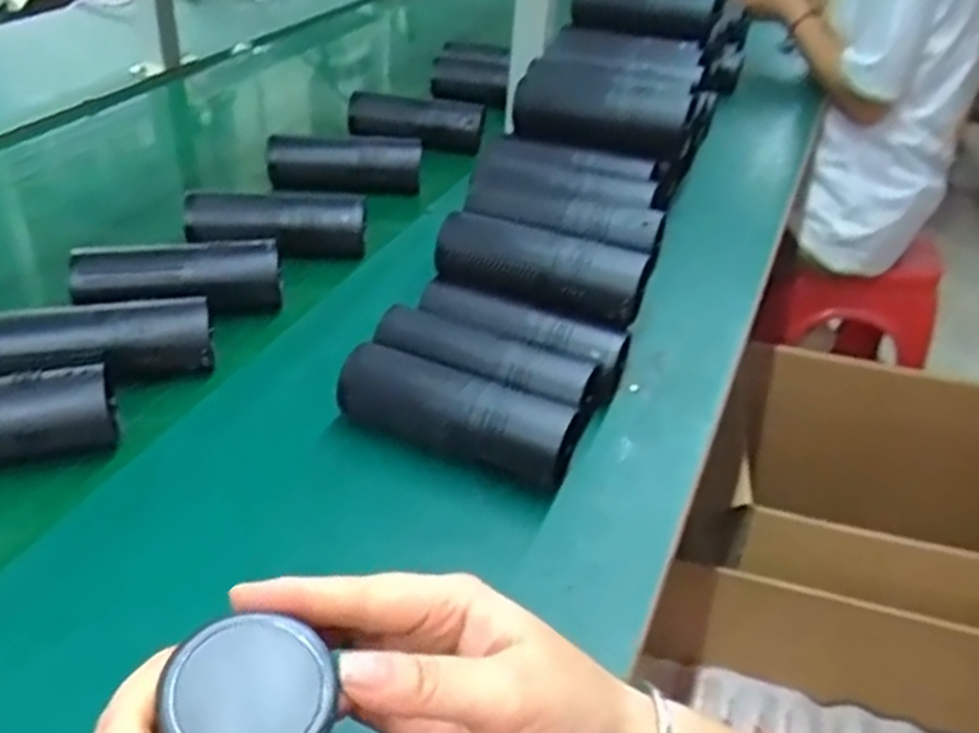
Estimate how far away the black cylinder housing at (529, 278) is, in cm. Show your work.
Opposite edges: (436, 243), (642, 293)
Actual size ≈ 16.1 cm
Size in the image = √((642 − 436)² + (293 − 243)²) = 212 px
Focal length ≈ 860 px
Depth = focal length × actual size / size in the image = 860 × 16.1 / 212 = 65.3 cm
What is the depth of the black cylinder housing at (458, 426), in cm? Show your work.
Opposite edges: (341, 371), (571, 453)
Actual size ≈ 16.6 cm
Size in the image = √((571 − 341)² + (453 − 371)²) = 244 px
Depth = focal length × actual size / size in the image = 860 × 16.6 / 244 = 58.5 cm
